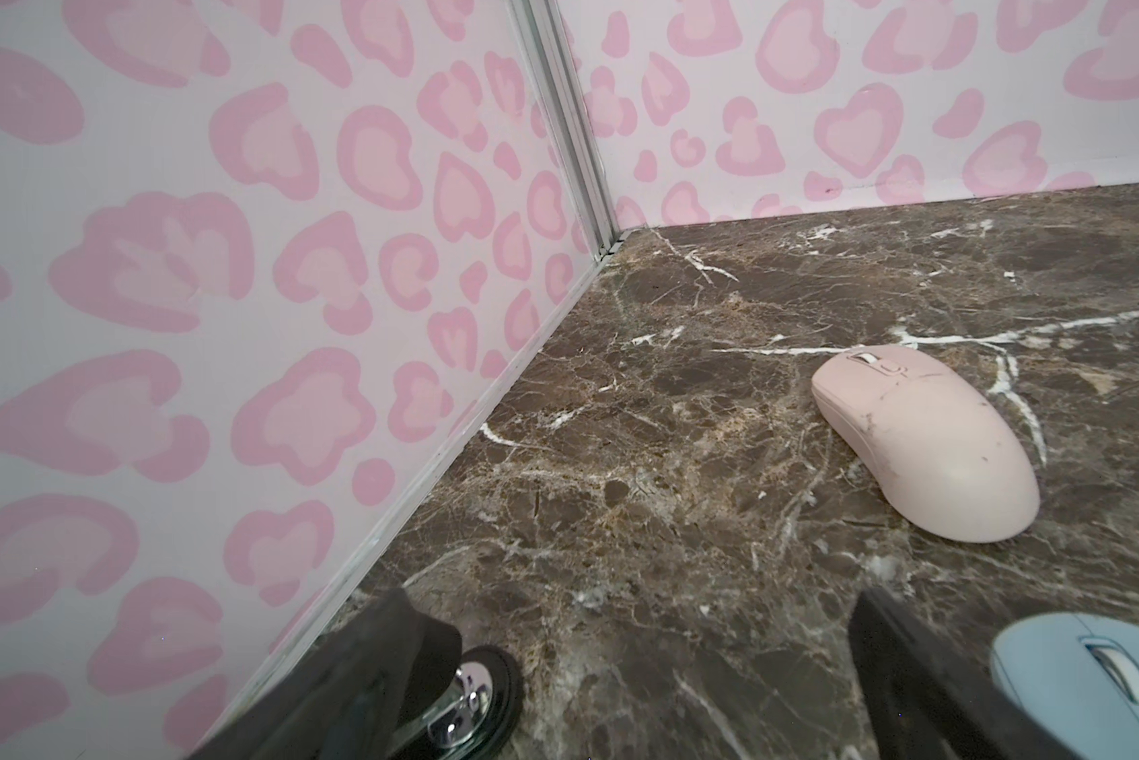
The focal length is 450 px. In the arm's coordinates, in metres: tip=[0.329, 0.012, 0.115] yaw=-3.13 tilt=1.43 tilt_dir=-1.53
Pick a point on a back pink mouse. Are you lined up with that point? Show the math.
Back pink mouse: pixel (929, 442)
Where the gripper would land if it went straight down: below the picture
Gap right in the picture ~ 0.113 m
Gap up in the picture ~ 0.088 m
Picture right, in the arm's axes = (cos(yaw), sin(yaw)) = (cos(-3.13), sin(-3.13)) = (-1.000, -0.012)
Picture up, in the arm's axes = (-sin(yaw), cos(yaw)) = (0.012, -1.000)
Move = gap right * picture right + gap up * picture up = 0.113 * (-1.000, -0.012) + 0.088 * (0.012, -1.000) = (-0.112, -0.089) m
Target = tip + move = (0.329, 0.012) + (-0.112, -0.089) = (0.217, -0.077) m
Distance to move = sqrt((-0.112)**2 + (-0.089)**2) = 0.143 m
Lined up (within 0.02 m)? 0.143 >= 0.02, so no
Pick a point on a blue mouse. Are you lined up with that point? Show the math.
Blue mouse: pixel (1132, 693)
Where the gripper would land if it went straight down: below the picture
Gap right in the picture ~ 0.123 m
Gap up in the picture ~ 0.002 m
Picture right, in the arm's axes = (cos(yaw), sin(yaw)) = (cos(-3.13), sin(-3.13)) = (-1.000, -0.012)
Picture up, in the arm's axes = (-sin(yaw), cos(yaw)) = (0.012, -1.000)
Move = gap right * picture right + gap up * picture up = 0.123 * (-1.000, -0.012) + 0.002 * (0.012, -1.000) = (-0.123, -0.003) m
Target = tip + move = (0.329, 0.012) + (-0.123, -0.003) = (0.206, 0.009) m
Distance to move = sqrt((-0.123)**2 + (-0.003)**2) = 0.123 m
Lined up (within 0.02 m)? 0.123 >= 0.02, so no
